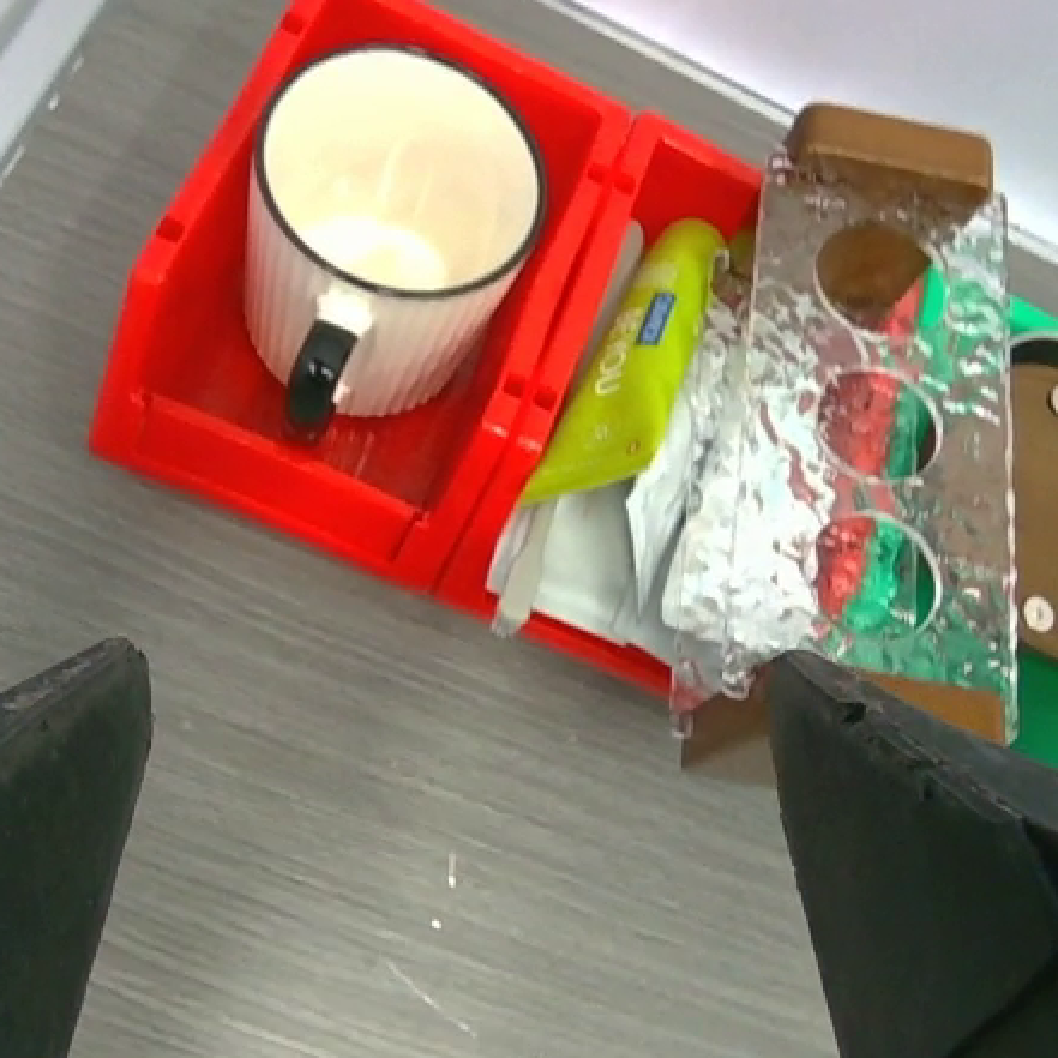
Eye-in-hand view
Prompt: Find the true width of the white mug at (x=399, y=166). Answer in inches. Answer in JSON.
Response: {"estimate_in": 3.3}

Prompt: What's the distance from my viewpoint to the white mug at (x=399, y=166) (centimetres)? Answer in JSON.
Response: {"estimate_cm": 34.0}

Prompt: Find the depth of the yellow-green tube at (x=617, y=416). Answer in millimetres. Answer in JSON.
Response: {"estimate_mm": 310}

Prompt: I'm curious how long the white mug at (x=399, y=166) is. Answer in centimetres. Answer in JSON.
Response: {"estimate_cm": 11.8}

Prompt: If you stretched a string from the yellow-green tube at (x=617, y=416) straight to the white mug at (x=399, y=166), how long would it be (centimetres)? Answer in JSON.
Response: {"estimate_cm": 11.3}

